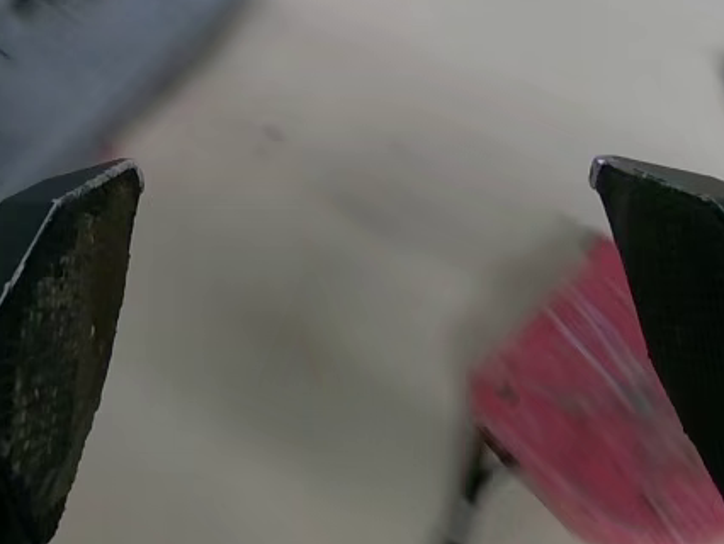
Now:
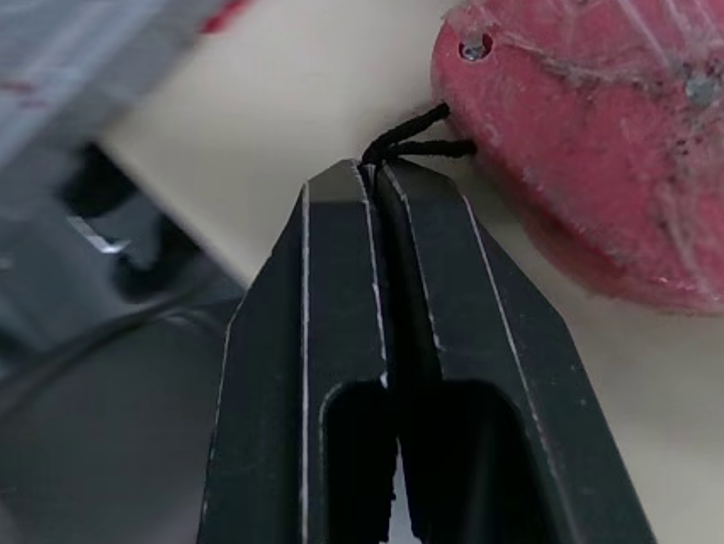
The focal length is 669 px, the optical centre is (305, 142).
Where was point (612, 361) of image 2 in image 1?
out of view
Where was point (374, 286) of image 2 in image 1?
on the gripper
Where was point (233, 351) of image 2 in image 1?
on the gripper
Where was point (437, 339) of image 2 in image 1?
on the gripper
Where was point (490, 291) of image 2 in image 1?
on the gripper
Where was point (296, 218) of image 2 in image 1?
on the gripper
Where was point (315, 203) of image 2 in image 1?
on the gripper
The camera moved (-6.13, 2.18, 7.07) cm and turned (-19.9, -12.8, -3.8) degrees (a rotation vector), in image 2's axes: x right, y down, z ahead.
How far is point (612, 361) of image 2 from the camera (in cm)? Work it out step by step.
Same point in image 1: out of view, so can't triangulate
Depth ~ 9.3 cm
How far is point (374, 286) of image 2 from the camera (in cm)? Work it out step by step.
Same point in image 1: it moves with the camera, so can't triangulate
Depth ~ 6.5 cm
